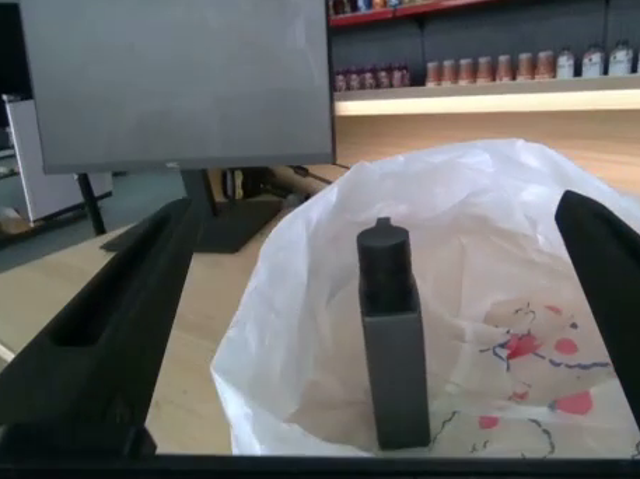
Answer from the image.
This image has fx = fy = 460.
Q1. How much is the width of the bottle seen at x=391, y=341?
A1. 3.3 centimetres

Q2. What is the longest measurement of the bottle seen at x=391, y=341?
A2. 14.6 centimetres

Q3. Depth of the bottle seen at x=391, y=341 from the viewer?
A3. 25.8 centimetres

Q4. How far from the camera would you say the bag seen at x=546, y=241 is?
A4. 34.0 centimetres

